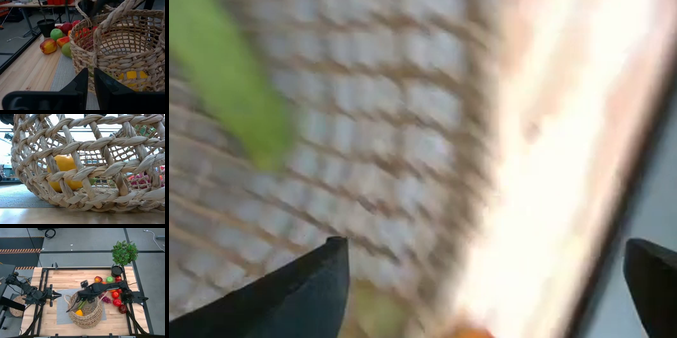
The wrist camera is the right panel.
<question>Quick check: fingertips to the long green vegetable at (203, 60), along the approach axis, how far in cm? Spell it out.</question>
<answer>fifteen centimetres</answer>
<question>Please say if the long green vegetable at (203, 60) is on the left or right of the tool.</question>
<answer>left</answer>
